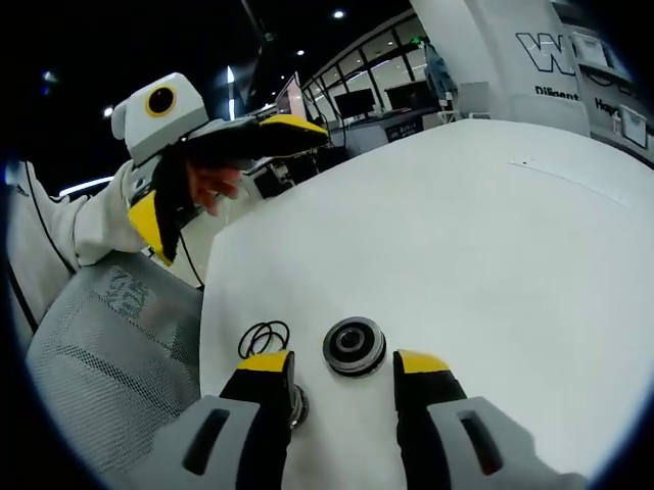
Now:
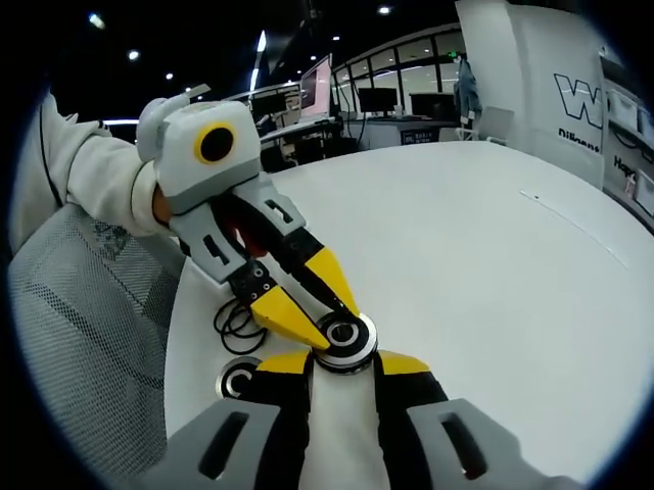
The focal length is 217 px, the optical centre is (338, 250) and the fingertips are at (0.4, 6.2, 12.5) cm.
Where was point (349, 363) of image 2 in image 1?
[358, 367]
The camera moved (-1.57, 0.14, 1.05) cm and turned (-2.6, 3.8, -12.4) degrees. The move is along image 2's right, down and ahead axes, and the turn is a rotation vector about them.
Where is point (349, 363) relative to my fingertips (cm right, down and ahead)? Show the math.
Same point in image 1: (358, 367)
Lens distortion: large, but it mostly cancels out here
Without the rotation = (358, 367) rotated by (2.6, -3.8, 12.4) degrees = (319, 355)
Parallax in x = 319 - 349 = -30 px
Pixels from centre = 319 - 338 = -19 px
Depth = (focal length × move right - pixels from centre × move ahead) / parallax = (217 × (-1.57) - (-19) × 1.05) / (-30) = (-340.69 - (-19.95)) / (-30) = -320.74 / (-30) = 10.7 cm
Right of the camera ≈ 0.6 cm
Down from the camera ≈ 6.2 cm
Offset = (right, down, depth) - fingertips = (0.6, 6.2, 10.7) - (0.4, 6.2, 12.5) = (0.2, 0.0, -1.8) cm
If I closed now, would that point be between the fingertips? yes
